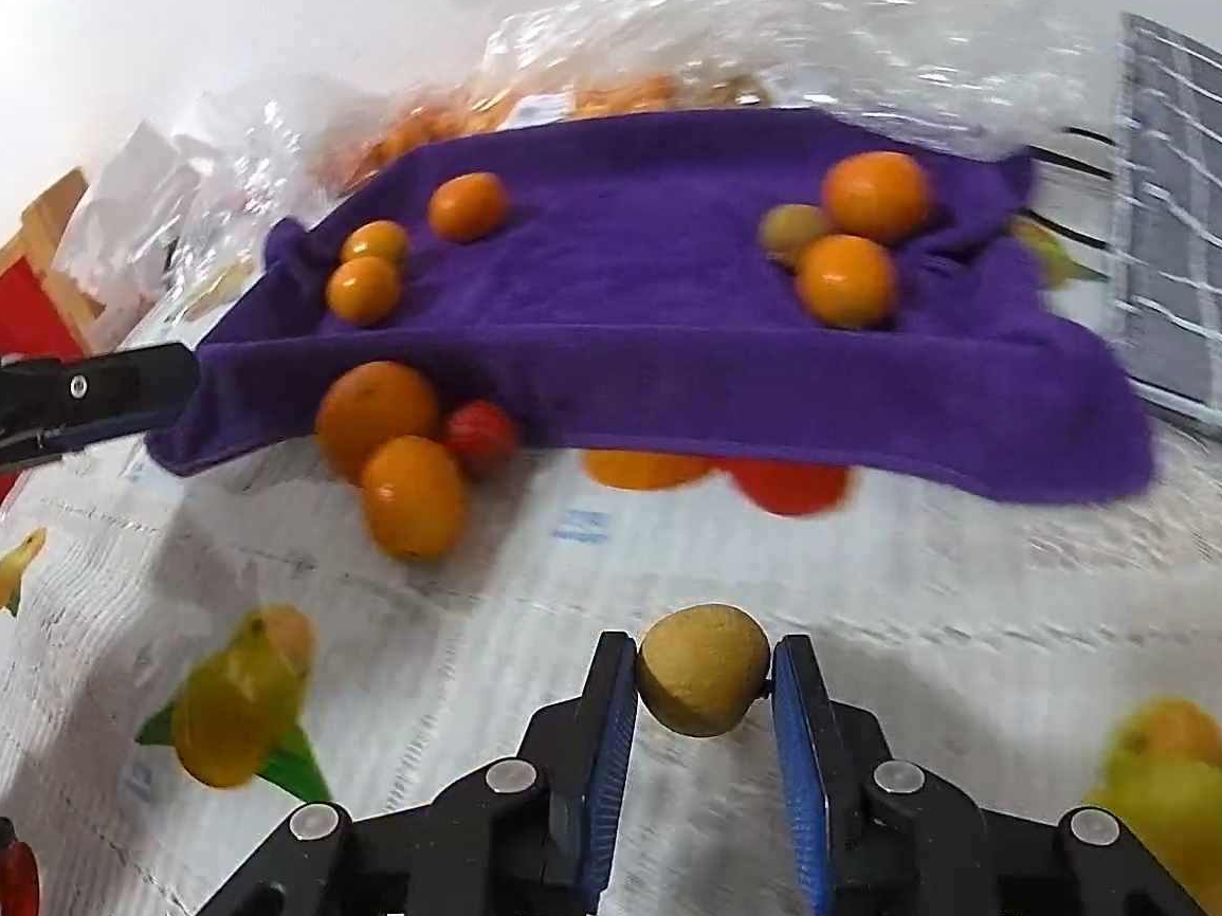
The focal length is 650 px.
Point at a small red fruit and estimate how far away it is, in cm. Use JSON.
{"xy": [482, 438], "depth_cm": 18.5}
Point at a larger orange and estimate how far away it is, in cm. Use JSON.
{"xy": [377, 404], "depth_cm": 17.6}
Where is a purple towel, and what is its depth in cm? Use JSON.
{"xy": [571, 294], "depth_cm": 25.3}
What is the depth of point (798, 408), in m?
0.177
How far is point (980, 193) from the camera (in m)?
0.224
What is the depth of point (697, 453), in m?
0.195
